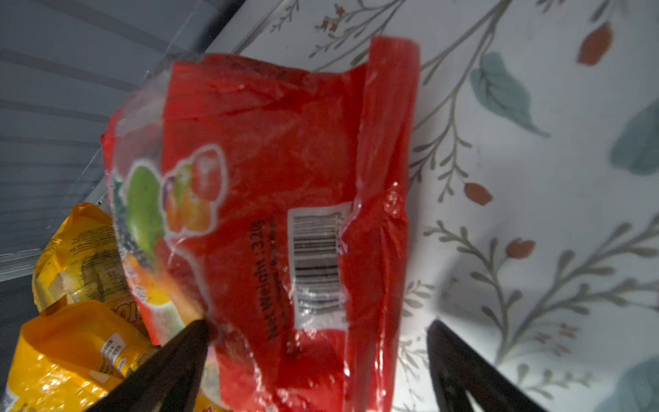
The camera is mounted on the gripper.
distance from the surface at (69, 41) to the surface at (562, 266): 0.290 m
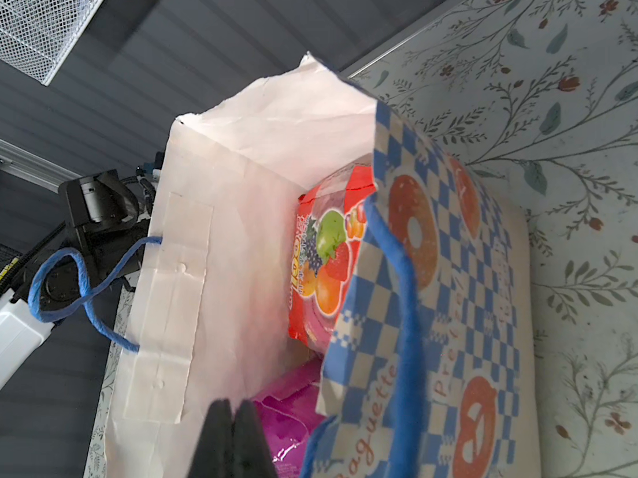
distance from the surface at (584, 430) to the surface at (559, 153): 0.211 m
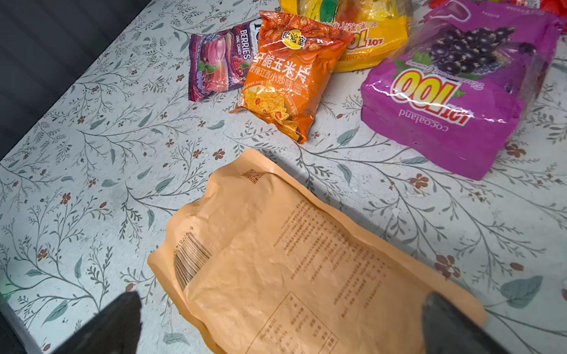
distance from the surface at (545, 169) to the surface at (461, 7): 0.162 m
